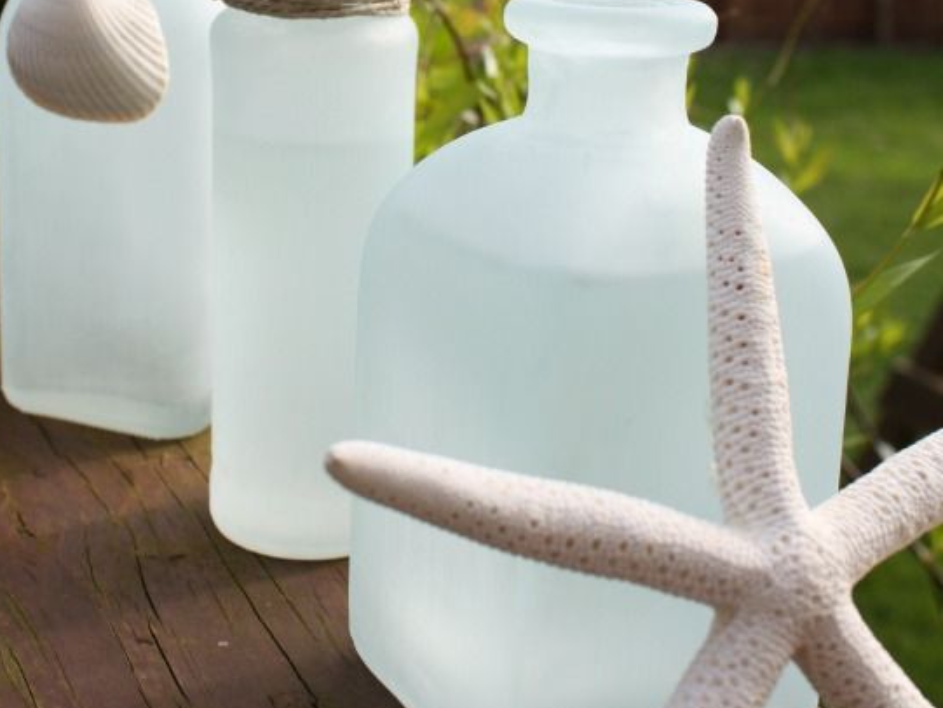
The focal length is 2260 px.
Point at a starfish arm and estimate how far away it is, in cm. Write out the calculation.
Location: (556, 522)
Edge pixels: (326, 459), (759, 578)
Size in pixels = √((759 - 326)² + (578 - 459)²) = 449 px
Physical size ≈ 6.9 cm
Distance from the camera = focal length × physical size / size in pixels = 2260 × 6.9 / 449 = 34.7 cm
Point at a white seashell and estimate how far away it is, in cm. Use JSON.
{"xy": [88, 46], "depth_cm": 47.1}
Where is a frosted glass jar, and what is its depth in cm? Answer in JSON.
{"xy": [567, 388], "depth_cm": 38.4}
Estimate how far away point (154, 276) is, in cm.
53.3
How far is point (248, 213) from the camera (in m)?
0.467
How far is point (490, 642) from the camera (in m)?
0.399
